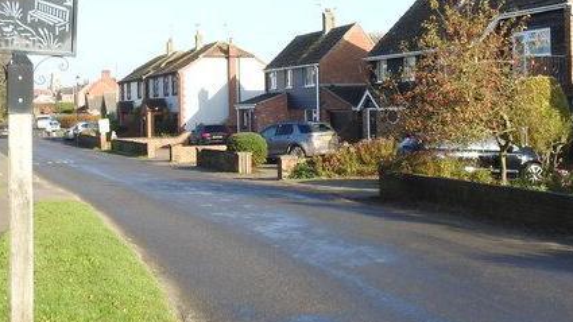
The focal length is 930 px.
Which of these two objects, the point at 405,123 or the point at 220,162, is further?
the point at 220,162

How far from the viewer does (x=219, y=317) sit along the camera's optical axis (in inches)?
379

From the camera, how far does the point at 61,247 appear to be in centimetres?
1338

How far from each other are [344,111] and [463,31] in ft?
114

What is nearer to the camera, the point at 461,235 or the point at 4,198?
the point at 461,235

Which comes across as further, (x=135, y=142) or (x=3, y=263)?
(x=135, y=142)

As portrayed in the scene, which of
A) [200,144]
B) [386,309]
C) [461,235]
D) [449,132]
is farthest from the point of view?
[200,144]

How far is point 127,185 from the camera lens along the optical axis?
29.9 m

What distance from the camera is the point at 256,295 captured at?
35.1ft

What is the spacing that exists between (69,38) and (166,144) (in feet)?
161

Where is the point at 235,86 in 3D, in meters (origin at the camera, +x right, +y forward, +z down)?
(-3.93, 72.32, -5.73)

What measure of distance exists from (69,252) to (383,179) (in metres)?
11.3

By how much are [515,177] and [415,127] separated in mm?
4270

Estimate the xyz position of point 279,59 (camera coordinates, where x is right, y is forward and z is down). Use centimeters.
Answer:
(-47, 6533, -708)

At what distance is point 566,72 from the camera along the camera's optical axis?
33.7 meters

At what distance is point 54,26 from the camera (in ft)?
23.4

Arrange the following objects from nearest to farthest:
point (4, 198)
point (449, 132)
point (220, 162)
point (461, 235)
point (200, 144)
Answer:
point (461, 235) < point (449, 132) < point (4, 198) < point (220, 162) < point (200, 144)

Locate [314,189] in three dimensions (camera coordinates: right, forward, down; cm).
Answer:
(81, 2666, 80)

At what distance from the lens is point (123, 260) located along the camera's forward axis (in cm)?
1247

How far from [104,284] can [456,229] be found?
7886 mm

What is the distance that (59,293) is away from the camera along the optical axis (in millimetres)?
9848

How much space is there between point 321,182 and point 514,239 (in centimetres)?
1432

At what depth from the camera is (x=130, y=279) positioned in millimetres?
10909
